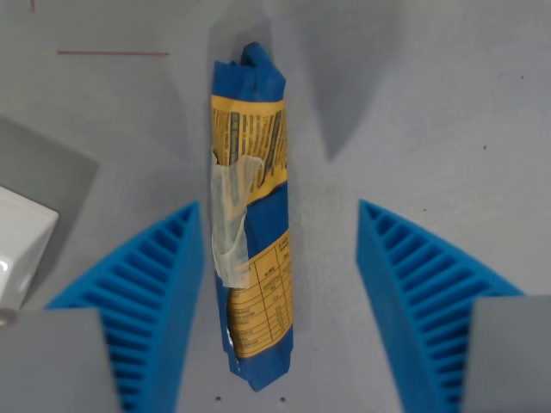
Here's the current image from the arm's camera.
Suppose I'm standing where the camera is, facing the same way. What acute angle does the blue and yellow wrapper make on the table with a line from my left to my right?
88 deg
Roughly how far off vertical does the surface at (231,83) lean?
45 deg
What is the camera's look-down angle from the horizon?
65 deg
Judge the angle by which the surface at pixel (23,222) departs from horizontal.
89 deg
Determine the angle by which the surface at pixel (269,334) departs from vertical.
53 deg
